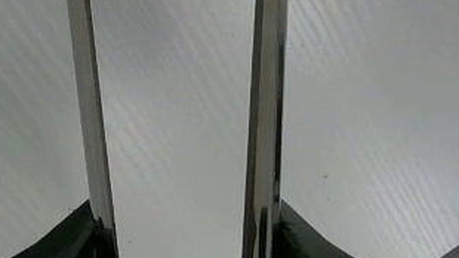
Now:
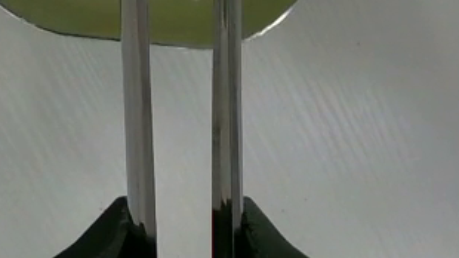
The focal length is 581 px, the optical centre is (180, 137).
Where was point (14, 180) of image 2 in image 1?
out of view
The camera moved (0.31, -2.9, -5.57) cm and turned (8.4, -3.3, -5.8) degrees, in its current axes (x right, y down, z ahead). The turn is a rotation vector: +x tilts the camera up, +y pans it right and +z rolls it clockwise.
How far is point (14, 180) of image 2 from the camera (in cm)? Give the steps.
Match in image 1: out of view, so can't triangulate
Depth ≈ 26.5 cm
